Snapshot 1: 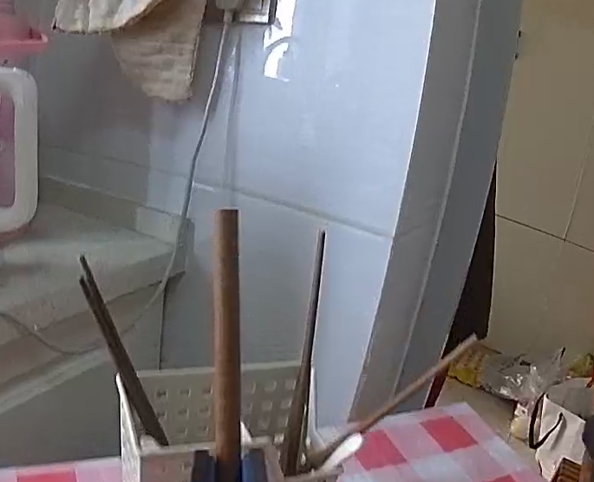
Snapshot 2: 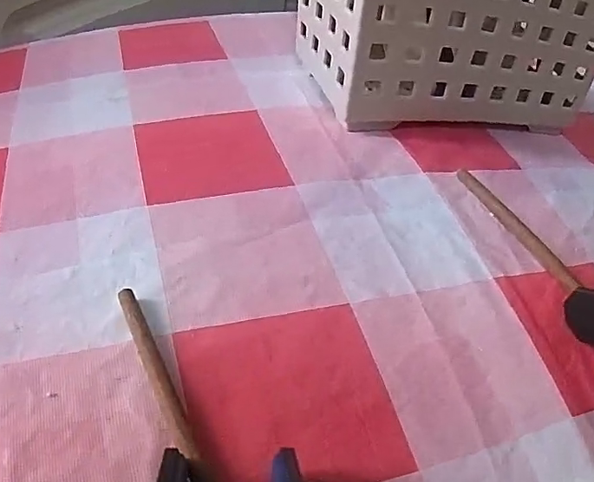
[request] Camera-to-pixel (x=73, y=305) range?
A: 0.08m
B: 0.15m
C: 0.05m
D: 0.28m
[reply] B
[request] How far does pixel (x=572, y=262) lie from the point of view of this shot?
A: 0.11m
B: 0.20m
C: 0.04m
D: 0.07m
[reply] B
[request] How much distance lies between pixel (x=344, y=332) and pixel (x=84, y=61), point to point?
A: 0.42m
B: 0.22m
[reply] B
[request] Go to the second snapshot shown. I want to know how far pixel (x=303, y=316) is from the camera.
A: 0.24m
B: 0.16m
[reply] B
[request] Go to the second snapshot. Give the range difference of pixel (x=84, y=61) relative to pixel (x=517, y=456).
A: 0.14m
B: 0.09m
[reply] A
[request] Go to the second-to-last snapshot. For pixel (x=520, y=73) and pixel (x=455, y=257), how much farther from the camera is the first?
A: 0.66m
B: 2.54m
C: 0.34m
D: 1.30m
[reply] D
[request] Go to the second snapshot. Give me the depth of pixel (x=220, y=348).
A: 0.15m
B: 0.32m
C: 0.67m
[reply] A
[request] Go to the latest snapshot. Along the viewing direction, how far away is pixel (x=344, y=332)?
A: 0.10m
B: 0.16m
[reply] B
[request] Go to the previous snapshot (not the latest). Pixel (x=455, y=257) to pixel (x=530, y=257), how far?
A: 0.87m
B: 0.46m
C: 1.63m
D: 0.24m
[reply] C
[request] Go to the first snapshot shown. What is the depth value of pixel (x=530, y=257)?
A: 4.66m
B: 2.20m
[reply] B
